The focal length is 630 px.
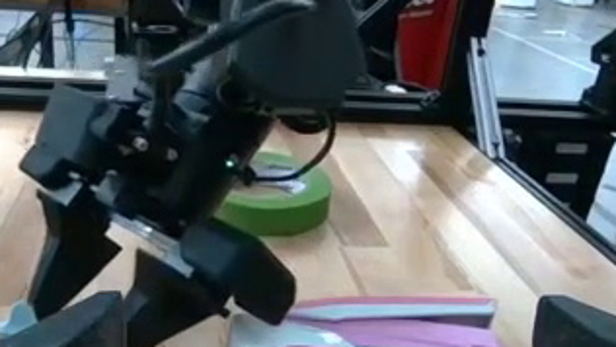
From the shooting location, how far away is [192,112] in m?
0.330

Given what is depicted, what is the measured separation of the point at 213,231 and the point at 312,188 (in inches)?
9.84

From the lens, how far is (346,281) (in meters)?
0.455

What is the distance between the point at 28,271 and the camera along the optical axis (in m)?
0.417

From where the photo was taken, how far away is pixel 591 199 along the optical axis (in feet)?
3.006

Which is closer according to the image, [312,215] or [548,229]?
[312,215]

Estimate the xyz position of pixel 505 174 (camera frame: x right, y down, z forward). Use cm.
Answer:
(21.3, 0.2, 69.3)

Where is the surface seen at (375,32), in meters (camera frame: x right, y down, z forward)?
(0.079, -0.166, 0.770)

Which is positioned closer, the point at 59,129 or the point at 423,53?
the point at 59,129

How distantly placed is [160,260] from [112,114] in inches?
2.89

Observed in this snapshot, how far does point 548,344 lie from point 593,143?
86.2 centimetres

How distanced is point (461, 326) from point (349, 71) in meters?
0.173

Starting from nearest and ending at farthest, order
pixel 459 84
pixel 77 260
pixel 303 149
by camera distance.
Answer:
pixel 77 260 → pixel 303 149 → pixel 459 84

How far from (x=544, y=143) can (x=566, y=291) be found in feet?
1.409

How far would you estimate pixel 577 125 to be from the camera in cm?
87.4

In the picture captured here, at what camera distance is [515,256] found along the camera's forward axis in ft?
1.706

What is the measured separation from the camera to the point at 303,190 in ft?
1.758

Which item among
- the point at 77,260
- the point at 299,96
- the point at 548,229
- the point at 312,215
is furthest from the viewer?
the point at 548,229

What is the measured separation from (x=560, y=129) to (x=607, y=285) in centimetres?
41.8

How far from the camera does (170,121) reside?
314 millimetres

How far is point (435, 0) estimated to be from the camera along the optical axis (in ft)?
2.642

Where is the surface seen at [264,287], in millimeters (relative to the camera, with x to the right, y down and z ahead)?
(-22, 56, 303)
